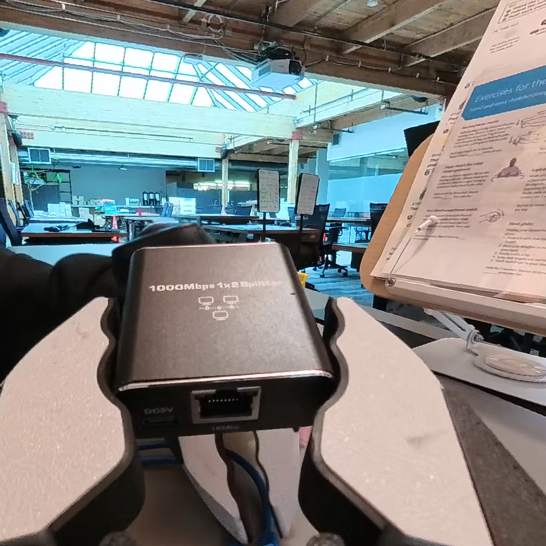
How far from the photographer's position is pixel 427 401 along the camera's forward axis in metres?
0.087

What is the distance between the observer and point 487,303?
1.351 ft

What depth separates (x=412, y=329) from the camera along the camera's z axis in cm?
69.5

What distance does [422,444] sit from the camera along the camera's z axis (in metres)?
0.076

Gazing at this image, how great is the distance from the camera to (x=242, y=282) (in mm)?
121

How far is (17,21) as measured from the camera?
4439 millimetres

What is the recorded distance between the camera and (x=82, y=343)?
0.095m

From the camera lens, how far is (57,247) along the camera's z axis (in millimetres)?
1631
